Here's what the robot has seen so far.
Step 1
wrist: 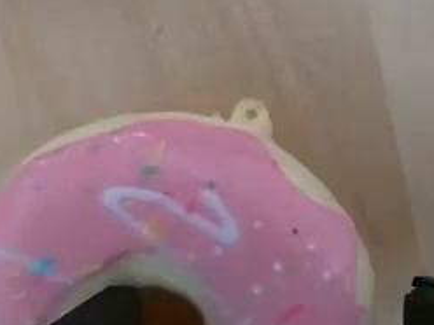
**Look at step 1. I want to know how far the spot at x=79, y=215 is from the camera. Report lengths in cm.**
9.5 cm

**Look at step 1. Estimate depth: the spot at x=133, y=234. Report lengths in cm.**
9.4 cm

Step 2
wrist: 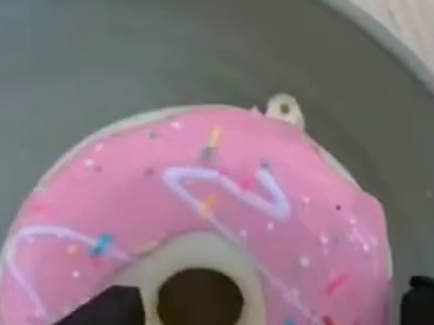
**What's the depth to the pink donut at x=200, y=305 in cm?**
10.4 cm

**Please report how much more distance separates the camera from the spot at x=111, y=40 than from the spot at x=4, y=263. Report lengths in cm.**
2.5 cm

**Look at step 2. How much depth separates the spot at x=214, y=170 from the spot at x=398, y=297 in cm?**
2.6 cm

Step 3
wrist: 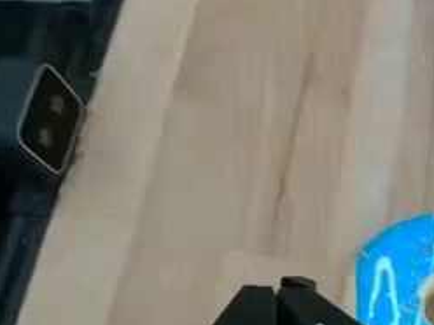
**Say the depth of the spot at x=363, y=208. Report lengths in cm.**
26.5 cm

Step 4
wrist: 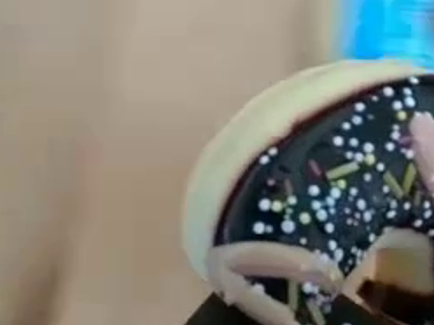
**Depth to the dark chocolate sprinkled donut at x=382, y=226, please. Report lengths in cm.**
9.5 cm

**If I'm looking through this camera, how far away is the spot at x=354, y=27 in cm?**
15.1 cm

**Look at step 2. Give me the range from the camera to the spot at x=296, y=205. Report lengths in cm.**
9.9 cm

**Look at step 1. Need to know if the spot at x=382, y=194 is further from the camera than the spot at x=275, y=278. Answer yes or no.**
yes

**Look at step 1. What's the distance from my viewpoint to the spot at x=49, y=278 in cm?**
9.7 cm

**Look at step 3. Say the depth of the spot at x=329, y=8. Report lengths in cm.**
31.6 cm

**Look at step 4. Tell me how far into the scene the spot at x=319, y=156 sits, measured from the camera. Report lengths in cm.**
9.2 cm

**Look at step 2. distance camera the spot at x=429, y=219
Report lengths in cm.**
13.1 cm

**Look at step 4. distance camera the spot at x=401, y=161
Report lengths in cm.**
9.6 cm

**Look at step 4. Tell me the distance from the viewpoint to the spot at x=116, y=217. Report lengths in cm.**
16.9 cm

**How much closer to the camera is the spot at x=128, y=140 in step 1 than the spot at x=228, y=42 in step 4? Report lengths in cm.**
7.9 cm

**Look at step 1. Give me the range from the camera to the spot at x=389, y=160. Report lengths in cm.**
11.9 cm

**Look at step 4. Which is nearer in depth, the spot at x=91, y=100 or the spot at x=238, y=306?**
the spot at x=238, y=306

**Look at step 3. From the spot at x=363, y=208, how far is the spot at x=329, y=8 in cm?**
11.8 cm

